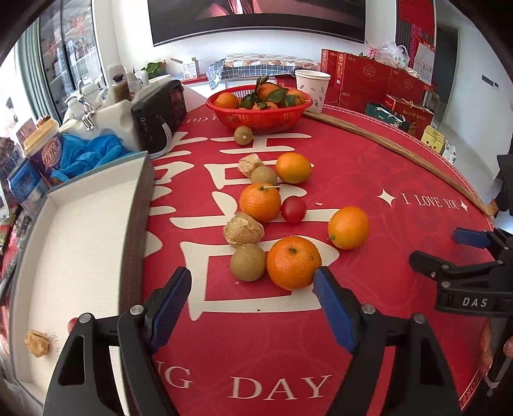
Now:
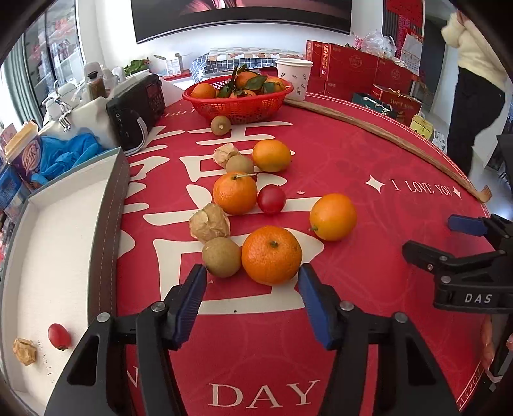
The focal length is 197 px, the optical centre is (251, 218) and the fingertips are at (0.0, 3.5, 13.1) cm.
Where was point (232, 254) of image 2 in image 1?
[258, 259]
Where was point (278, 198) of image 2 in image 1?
[300, 209]
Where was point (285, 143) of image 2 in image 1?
[305, 155]
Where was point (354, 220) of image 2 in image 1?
[367, 231]
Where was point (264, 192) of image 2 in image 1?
[288, 203]
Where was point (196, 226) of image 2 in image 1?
[234, 232]
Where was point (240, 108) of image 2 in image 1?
[262, 119]
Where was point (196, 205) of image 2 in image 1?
[222, 212]
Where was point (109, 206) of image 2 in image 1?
[137, 208]
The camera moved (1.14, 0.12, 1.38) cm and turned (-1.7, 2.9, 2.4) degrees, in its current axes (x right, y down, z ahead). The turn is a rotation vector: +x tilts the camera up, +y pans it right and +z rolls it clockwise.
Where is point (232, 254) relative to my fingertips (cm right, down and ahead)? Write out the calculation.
Same point in image 1: (258, 259)
Lens distortion: small
Corrected for the turn = (258, 259) rotated by (1.7, -2.9, -2.4) degrees = (250, 253)
Disparity in x = 250 - 232 = 18 px
Pixels from centre = 250 - 251 = -1 px
Depth = (focal length · move right - pixels from centre · move ahead) / disparity = (197 · 1.14 - (-1) · 1.38) / 18 = (224.58 - (-1.38)) / 18 = 225.96 / 18 = 12.6 cm
Right of the camera = (x - centre x) · depth / focal length = (232 - 251) · 12.6 / 197 = -1.2 cm
Down from the camera = (y - centre y) · depth / focal length = (254 - 218) · 12.6 / 197 = 2.3 cm
From the fingertips = (right, down, depth) - fingertips = (-1.2, 2.3, 12.6) - (0.0, 3.5, 13.1) = (-1.2, -1.2, -0.5) cm
Between the fingers? maybe
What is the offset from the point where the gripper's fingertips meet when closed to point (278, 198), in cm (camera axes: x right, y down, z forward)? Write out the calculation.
Same point in image 1: (300, 209)
Lens distortion: small
Corrected for the turn = (300, 209) rotated by (1.7, -2.9, -2.4) degrees = (289, 201)
Disparity in x = 289 - 278 = 11 px
Pixels from centre = 289 - 251 = 38 px
Depth = (focal length · move right - pixels from centre · move ahead) / disparity = (197 · 1.14 - 38 · 1.38) / 11 = (224.58 - 52.44) / 11 = 172.14 / 11 = 15.6 cm
Right of the camera = (x - centre x) · depth / focal length = (278 - 251) · 15.6 / 197 = 2.1 cm
Down from the camera = (y - centre y) · depth / focal length = (198 - 218) · 15.6 / 197 = -1.6 cm
From the fingertips = (right, down, depth) - fingertips = (2.1, -1.6, 15.6) - (0.0, 3.5, 13.1) = (2.1, -5.1, 2.5) cm
Between the fingers? no
